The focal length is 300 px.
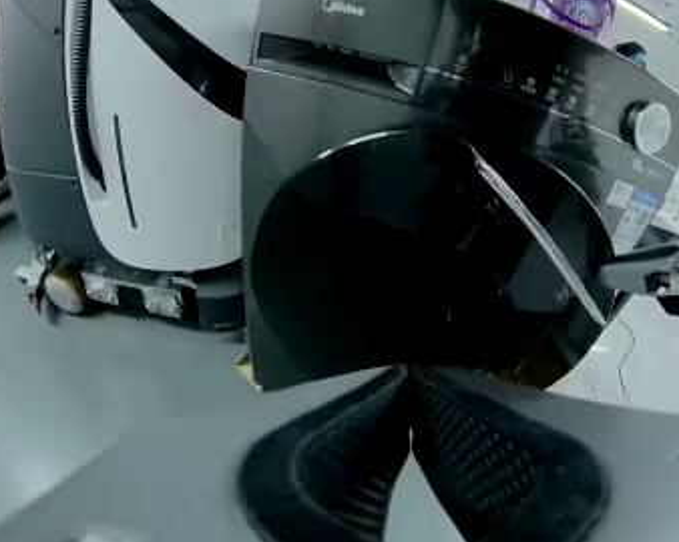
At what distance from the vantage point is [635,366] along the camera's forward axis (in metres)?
1.272

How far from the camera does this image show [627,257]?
25.0 centimetres

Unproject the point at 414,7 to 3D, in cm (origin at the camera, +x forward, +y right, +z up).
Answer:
(22.8, 6.4, 26.2)

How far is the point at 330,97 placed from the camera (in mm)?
306

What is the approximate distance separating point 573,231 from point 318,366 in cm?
44.3

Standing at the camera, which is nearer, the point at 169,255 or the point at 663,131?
the point at 663,131

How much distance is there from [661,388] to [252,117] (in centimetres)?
228.1

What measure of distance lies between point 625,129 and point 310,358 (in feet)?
1.872

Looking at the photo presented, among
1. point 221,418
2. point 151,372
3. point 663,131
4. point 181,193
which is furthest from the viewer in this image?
point 151,372

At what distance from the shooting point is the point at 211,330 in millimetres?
828

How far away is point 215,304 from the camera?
2.531ft

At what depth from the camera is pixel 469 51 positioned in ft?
0.779

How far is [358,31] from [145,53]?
41.3 centimetres

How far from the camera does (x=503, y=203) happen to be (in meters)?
0.287

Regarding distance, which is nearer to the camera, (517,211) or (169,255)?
(517,211)

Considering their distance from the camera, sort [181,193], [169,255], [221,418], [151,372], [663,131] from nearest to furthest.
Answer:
[221,418]
[663,131]
[181,193]
[169,255]
[151,372]

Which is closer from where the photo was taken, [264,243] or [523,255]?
[523,255]

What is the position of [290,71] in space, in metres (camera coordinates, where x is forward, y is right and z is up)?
(0.304, -0.064, 0.222)

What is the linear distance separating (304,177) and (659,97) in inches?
17.61

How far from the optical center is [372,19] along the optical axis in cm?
24.7

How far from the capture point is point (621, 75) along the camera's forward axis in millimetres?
200

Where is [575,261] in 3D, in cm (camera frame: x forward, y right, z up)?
(29.9, 28.2, 0.3)

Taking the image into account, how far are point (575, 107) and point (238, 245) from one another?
717 mm
